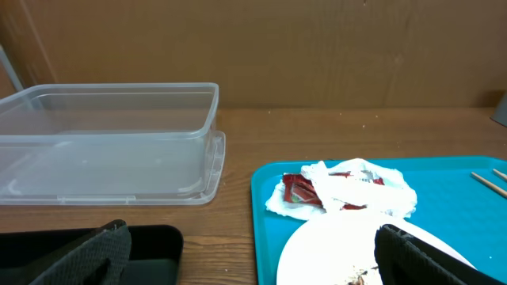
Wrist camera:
Along the approach direction, how far must the gripper still advance to reach the teal tray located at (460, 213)?
Around 7.1 in
The teal tray left of the gripper? Write 1 for yes and 0 for no.
0
